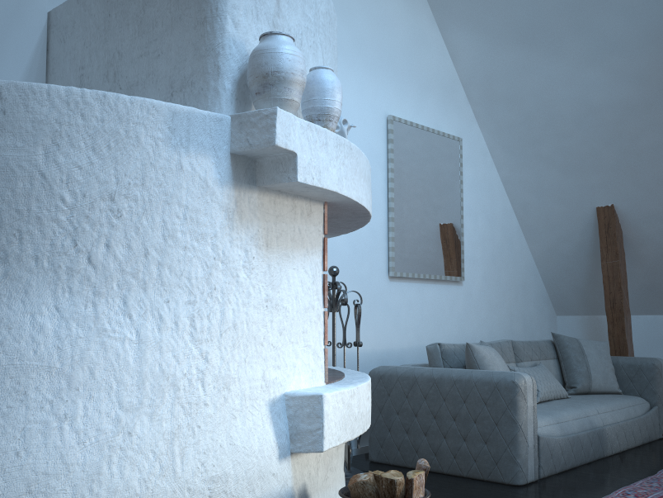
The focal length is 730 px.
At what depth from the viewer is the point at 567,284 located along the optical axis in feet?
22.8

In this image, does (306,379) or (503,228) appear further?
(503,228)

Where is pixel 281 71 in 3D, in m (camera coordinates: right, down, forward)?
(-0.17, -0.59, 2.43)

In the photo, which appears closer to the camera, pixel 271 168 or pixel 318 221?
pixel 271 168

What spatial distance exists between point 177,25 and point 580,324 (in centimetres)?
556

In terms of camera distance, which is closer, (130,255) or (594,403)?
(130,255)

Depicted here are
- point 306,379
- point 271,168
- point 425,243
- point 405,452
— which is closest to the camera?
point 271,168

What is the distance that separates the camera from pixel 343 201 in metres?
2.87

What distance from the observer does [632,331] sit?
6.75m

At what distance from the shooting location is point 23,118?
2090 mm

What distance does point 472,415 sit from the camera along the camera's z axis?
4171 mm

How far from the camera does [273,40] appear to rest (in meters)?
2.47

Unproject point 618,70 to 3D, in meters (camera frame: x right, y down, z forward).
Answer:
(2.11, -1.31, 5.46)

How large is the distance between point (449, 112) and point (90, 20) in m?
3.60

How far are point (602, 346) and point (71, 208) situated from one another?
475 cm

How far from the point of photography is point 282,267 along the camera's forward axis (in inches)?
103

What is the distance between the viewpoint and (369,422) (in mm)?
3036

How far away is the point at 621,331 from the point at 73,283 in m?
5.24

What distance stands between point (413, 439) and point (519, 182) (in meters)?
2.97

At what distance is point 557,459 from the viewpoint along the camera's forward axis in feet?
14.1

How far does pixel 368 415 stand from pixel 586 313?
15.2 ft

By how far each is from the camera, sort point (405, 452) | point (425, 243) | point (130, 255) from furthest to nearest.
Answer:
point (425, 243) → point (405, 452) → point (130, 255)

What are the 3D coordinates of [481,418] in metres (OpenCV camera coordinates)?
(0.85, 0.96, 4.12)
